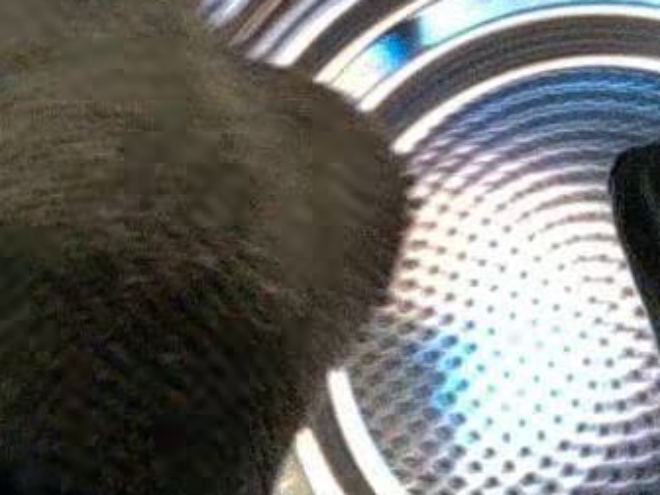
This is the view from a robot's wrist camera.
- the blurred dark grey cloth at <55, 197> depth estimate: 0.061 metres
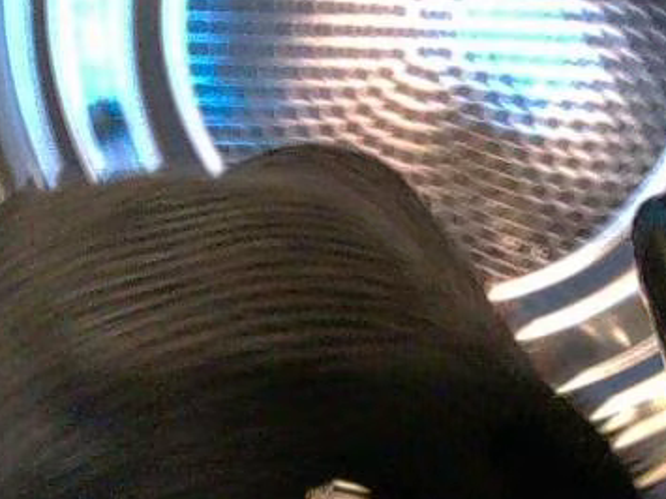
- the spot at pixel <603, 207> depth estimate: 0.438 metres
